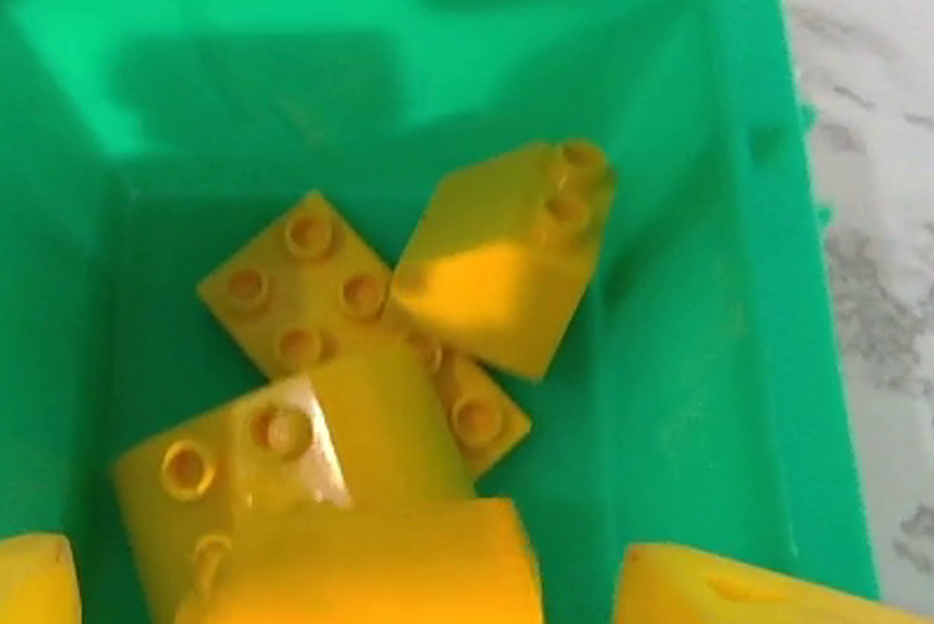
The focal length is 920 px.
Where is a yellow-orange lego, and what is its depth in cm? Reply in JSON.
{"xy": [300, 297], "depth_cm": 18.1}
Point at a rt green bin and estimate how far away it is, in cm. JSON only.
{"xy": [127, 96], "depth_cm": 15.9}
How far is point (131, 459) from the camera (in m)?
0.16
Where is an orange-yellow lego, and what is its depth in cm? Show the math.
Location: (346, 435)
Edge pixels: (132, 545), (440, 409)
Apparent size = sqrt((440 - 132)^2 + (545 - 409)^2) = 337 px
Physical size: about 5.9 cm
Distance from the camera = focal length * physical size / apparent size = 920 * 5.9 / 337 = 16.1 cm
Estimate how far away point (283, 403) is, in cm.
15.3
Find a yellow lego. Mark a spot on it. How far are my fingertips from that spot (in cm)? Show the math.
Where the fingertips would meet: pixel (348, 589), depth: about 9.3 cm
Yellow lego: pixel (496, 267), depth: about 15.7 cm
Forward = object depth - fingertip depth = 15.7 - 9.3 = 6.4 cm
Right of the fingertips: about 2.5 cm
Down from the fingertips: about -3.0 cm
Distance = sqrt(forward^2 + right^2 + down^2) = sqrt(6.4^2 + 2.5^2 + (-3.0)^2) = 7.5 cm
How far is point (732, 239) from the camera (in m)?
0.12
